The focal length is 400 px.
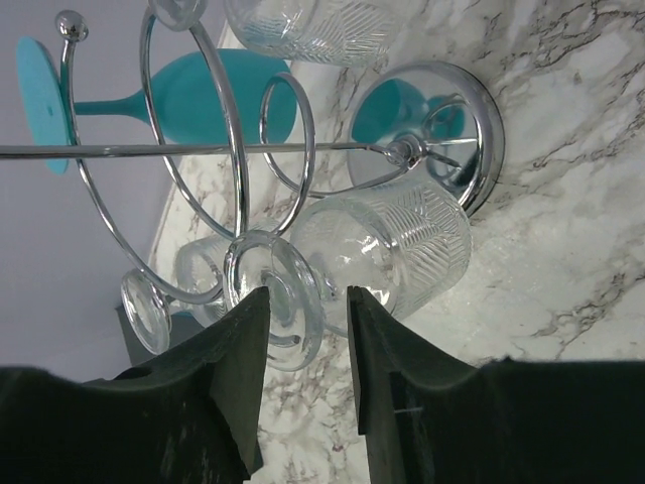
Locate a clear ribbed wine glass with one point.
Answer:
[398, 252]

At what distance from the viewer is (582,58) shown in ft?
0.851

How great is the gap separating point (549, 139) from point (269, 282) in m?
0.243

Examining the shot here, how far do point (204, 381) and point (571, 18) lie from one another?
0.316 meters

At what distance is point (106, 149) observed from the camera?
0.577ft

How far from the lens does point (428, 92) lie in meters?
0.316

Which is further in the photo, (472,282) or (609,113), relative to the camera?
(472,282)

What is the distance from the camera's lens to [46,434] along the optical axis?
0.118 feet

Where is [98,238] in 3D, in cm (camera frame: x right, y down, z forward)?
(-41.6, -1.2, 71.6)

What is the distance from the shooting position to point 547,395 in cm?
3.1

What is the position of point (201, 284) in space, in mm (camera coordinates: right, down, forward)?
(-80, 26, 254)

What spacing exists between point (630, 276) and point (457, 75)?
0.191 meters

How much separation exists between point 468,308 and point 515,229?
84mm

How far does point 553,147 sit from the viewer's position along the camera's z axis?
0.281m

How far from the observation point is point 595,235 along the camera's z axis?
0.275 m

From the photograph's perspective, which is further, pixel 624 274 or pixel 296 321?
pixel 624 274

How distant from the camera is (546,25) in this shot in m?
0.269

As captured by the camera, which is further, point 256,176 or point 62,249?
point 62,249
